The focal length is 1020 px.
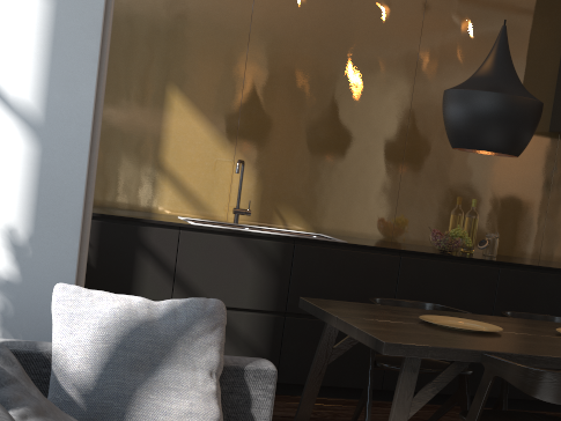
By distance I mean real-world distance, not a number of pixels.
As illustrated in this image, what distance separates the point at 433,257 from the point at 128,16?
2194mm

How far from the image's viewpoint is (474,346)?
372 centimetres

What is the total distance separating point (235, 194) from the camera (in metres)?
6.20

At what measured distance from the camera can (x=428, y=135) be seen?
21.3 ft

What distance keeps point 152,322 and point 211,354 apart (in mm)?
183

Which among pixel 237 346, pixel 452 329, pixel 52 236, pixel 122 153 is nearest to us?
pixel 52 236

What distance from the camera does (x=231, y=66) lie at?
6.15 metres

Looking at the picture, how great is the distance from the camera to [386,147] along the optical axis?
6.43m

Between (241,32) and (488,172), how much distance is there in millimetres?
1824

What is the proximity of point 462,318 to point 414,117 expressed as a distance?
2302 millimetres

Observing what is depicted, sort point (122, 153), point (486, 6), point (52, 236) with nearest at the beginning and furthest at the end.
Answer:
point (52, 236)
point (122, 153)
point (486, 6)

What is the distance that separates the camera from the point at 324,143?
6.33 meters

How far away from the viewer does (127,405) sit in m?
2.63

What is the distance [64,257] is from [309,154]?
3.28m

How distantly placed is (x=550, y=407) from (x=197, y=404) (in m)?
3.95

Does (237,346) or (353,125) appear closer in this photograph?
(237,346)

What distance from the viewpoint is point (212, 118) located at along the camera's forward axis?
6140 mm

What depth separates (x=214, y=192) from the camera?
6.17m

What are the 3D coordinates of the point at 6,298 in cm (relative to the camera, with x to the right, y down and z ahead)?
(-82, 27, 314)

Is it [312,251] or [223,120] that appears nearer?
[312,251]

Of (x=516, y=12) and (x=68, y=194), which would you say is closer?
(x=68, y=194)

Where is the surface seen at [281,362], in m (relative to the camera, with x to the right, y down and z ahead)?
(0.01, 0.84, 5.61)

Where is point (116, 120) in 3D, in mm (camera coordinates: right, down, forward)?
(-932, -503, 6001)
